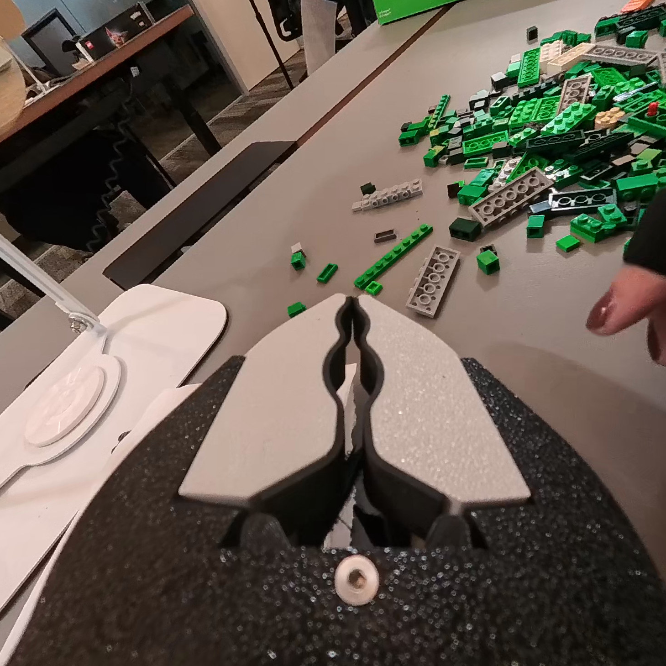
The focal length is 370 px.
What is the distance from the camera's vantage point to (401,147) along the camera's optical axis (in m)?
0.32

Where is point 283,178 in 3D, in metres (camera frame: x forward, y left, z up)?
(0.388, 0.049, 0.164)

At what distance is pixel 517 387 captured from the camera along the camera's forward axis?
0.15 meters

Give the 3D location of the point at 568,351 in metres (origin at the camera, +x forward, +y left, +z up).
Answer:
(0.154, -0.104, -0.008)

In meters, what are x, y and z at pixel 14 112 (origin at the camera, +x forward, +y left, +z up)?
(0.240, 0.198, 0.139)

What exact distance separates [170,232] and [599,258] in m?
0.41

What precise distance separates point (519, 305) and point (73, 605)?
0.612 feet

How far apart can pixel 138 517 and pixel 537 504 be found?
0.07 m

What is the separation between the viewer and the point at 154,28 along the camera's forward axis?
4.315 feet

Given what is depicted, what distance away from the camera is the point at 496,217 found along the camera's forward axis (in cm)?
21.0

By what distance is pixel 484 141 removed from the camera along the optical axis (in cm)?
26.5

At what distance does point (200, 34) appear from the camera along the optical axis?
3.42 metres

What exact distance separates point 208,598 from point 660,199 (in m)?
0.13

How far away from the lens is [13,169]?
1.23 meters

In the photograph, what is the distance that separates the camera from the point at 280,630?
1.83 inches

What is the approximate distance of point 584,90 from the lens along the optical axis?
243 millimetres

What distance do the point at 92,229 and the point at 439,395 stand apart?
166.7 centimetres

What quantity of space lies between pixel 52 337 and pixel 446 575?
44.1 cm
